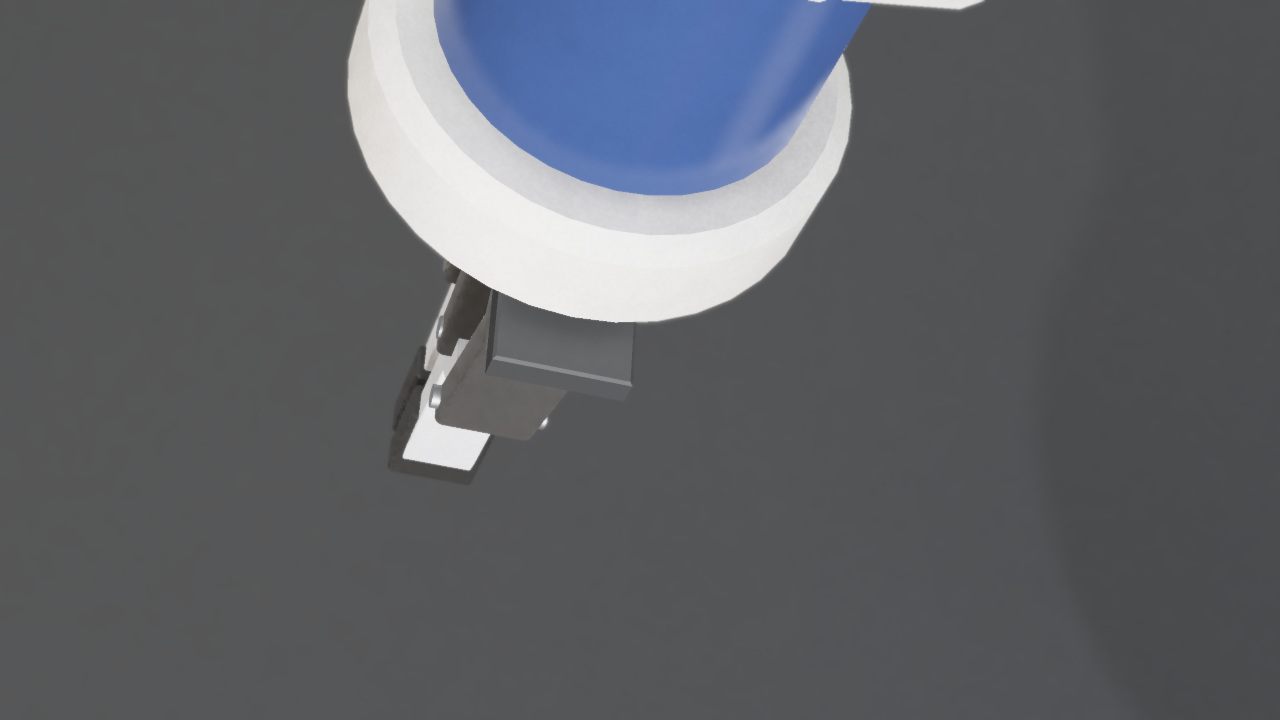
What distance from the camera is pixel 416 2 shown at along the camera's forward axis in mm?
418

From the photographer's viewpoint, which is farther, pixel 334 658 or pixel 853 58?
pixel 853 58

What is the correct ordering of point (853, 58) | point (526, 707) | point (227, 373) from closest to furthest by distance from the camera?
1. point (526, 707)
2. point (227, 373)
3. point (853, 58)

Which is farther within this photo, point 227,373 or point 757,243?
point 227,373

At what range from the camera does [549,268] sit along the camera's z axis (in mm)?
411

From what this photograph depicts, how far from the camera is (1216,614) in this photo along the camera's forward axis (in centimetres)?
89.3

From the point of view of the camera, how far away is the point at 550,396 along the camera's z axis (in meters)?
0.461

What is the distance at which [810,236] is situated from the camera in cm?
96.1

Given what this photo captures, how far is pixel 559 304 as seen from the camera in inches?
16.48

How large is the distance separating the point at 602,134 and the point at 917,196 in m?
0.586

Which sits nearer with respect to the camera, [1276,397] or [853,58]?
[1276,397]

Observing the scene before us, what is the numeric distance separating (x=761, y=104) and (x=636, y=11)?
0.100 ft

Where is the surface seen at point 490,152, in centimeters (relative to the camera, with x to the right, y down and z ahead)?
(-2.3, -3.2, 40.7)

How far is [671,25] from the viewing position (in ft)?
1.221

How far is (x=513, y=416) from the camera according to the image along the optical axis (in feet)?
1.552

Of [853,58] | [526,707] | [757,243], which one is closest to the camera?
[757,243]

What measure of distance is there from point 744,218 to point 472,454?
12.9 centimetres

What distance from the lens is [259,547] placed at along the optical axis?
2.951 feet

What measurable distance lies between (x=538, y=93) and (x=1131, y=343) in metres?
0.582

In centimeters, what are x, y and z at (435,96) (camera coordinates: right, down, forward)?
(-3.2, -4.1, 40.9)

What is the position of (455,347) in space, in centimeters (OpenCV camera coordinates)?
(-3.4, -0.2, 48.7)

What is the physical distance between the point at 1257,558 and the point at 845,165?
21.0cm

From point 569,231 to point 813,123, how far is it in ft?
0.163
